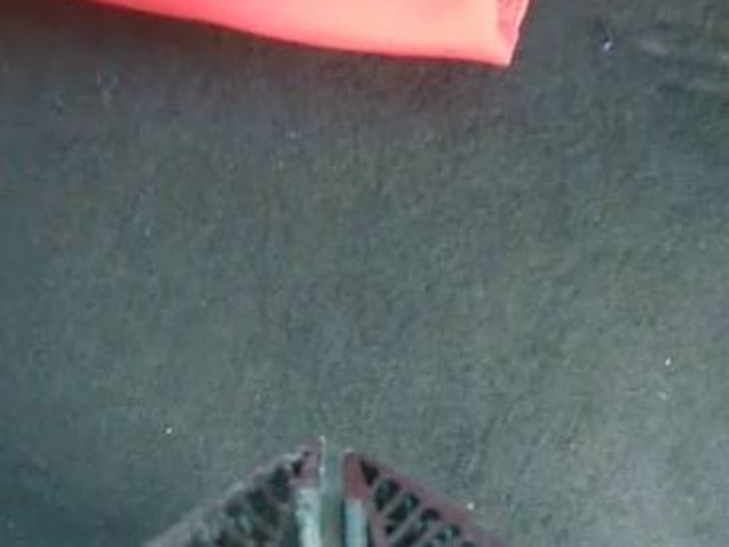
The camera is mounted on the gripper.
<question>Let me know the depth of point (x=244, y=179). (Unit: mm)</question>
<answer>224</answer>
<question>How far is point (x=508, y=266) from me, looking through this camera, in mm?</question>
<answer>227</answer>
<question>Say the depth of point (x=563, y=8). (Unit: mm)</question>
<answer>220</answer>
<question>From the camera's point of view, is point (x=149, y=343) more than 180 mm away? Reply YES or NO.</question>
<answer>YES.</answer>
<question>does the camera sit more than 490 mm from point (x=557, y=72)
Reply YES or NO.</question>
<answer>NO.</answer>
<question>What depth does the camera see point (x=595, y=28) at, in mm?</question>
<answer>220</answer>
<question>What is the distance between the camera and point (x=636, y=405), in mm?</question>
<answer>233</answer>
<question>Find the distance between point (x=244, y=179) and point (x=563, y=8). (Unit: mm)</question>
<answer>88</answer>
